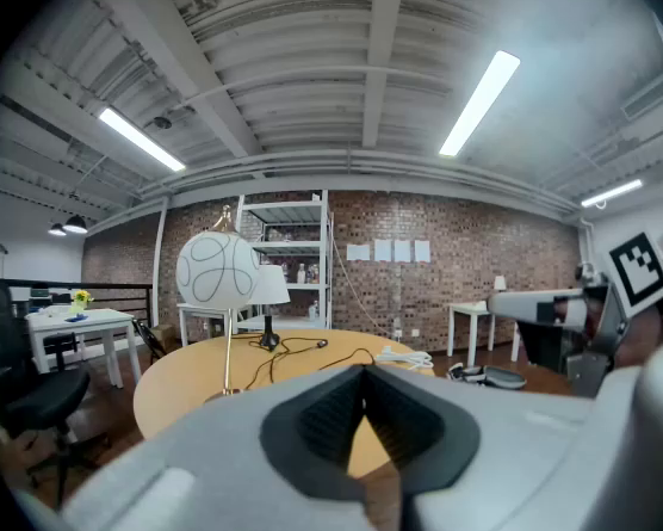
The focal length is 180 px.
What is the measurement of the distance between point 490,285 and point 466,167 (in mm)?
1625

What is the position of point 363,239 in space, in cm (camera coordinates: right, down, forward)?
(38.6, -32.7, 216.4)

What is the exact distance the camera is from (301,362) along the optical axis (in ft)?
1.821

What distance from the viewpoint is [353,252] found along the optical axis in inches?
84.99

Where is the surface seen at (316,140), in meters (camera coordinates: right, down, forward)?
(-0.216, -1.568, 2.010)

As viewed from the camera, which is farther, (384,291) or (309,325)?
(384,291)

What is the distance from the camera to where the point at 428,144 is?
1.802m

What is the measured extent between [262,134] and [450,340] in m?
3.511

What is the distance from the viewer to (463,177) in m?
1.775

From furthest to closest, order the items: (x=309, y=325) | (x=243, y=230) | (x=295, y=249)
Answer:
1. (x=243, y=230)
2. (x=295, y=249)
3. (x=309, y=325)

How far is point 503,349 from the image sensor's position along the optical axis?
1.677 metres

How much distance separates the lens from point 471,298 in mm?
1938

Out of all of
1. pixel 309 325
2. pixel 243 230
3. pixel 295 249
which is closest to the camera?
pixel 309 325

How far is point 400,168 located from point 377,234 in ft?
2.848

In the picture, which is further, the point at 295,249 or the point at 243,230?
the point at 243,230

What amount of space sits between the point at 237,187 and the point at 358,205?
5.846ft

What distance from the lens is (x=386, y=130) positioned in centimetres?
171.6

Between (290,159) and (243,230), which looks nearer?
(290,159)

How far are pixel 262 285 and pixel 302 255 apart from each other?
1512mm

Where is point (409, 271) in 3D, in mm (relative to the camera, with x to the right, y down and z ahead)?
(961, 68, 2068)

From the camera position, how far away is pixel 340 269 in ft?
7.061

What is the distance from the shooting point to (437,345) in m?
1.927

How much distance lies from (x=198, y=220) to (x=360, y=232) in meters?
2.445
